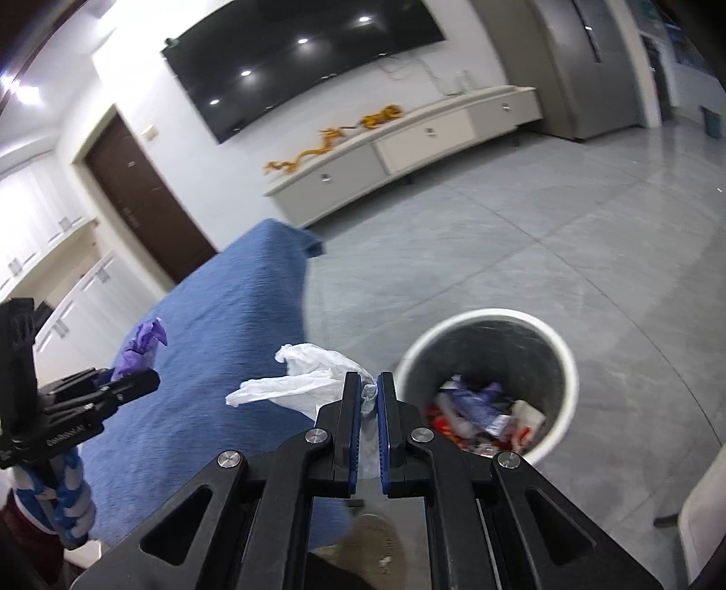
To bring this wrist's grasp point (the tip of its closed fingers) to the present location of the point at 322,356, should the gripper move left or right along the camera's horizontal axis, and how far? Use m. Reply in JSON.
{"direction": "left", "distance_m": 0.023}

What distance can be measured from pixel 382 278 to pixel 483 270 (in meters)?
0.38

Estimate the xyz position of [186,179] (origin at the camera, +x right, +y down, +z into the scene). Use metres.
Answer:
(-1.196, -0.857, 1.413)

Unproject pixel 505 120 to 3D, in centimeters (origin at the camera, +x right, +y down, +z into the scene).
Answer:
(84.4, -115.8, 127.7)

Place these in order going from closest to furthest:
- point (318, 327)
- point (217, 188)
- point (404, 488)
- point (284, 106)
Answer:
point (404, 488)
point (318, 327)
point (284, 106)
point (217, 188)

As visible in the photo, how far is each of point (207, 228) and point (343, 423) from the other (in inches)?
79.81

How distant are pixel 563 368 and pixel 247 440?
0.35m

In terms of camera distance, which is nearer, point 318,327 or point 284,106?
point 318,327

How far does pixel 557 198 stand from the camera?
35.31 inches

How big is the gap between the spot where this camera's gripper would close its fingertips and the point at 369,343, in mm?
717

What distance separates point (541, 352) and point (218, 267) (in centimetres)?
57.6

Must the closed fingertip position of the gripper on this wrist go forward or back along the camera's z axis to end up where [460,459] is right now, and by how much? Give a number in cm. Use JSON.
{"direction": "back", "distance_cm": 6.5}

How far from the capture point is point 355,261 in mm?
1216

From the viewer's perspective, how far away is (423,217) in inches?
48.42

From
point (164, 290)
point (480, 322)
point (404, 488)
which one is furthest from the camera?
point (164, 290)

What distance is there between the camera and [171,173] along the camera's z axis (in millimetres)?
1351

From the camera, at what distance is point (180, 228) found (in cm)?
214.8

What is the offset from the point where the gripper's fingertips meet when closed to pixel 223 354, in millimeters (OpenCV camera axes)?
(-144, 8, 120)

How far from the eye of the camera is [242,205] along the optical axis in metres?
1.63

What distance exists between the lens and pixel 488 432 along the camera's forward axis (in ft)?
1.21

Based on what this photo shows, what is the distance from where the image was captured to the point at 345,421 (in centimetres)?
8.4

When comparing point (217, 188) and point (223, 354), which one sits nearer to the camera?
point (223, 354)

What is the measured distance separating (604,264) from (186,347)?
3.274 ft

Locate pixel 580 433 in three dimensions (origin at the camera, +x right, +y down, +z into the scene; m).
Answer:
(0.419, 0.245, 0.393)

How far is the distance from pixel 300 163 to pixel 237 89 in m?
0.65

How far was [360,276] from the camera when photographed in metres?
1.12

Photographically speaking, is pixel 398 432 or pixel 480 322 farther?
pixel 480 322
